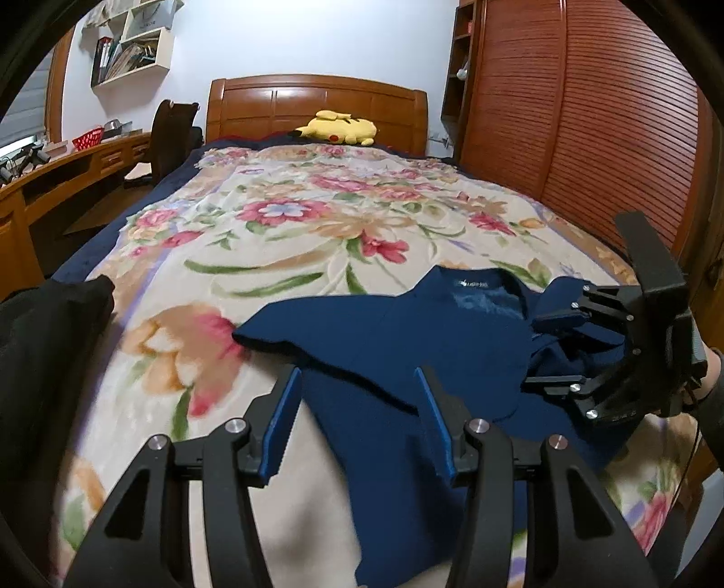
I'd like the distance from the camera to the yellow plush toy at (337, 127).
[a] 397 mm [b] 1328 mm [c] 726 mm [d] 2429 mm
[b] 1328 mm
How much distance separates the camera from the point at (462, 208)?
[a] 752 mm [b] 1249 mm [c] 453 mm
[a] 752 mm
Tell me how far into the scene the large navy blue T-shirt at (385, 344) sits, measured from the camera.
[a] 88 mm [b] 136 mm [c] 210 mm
[c] 210 mm
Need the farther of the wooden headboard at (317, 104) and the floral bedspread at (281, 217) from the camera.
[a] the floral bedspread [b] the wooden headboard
[b] the wooden headboard
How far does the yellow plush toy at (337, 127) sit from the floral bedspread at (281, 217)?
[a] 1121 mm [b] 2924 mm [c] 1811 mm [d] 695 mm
[a] 1121 mm
